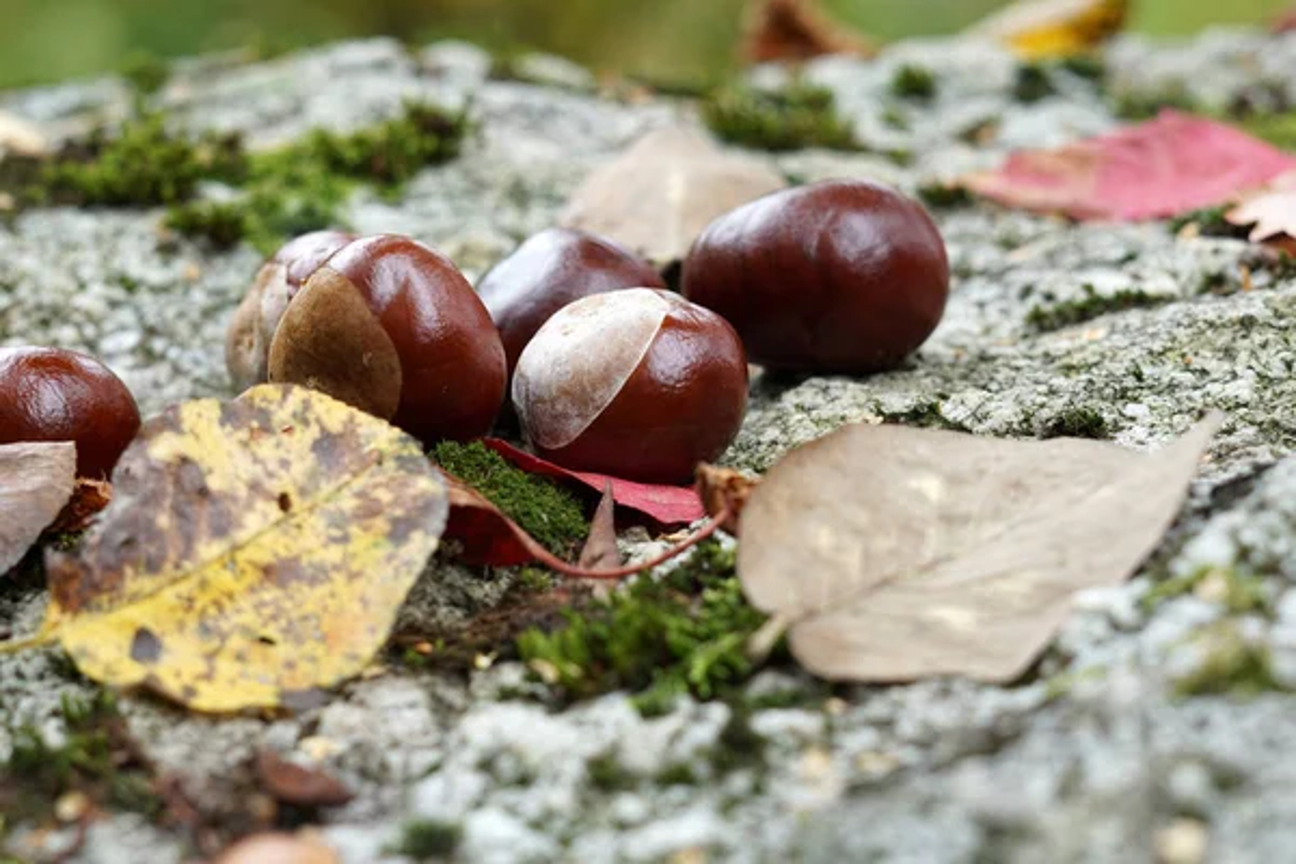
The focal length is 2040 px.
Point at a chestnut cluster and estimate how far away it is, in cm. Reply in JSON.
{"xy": [603, 325], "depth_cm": 27.6}
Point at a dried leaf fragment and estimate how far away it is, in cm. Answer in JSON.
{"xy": [947, 545], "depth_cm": 23.0}
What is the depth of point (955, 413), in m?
0.29
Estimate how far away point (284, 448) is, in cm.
24.7
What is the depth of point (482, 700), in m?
0.23
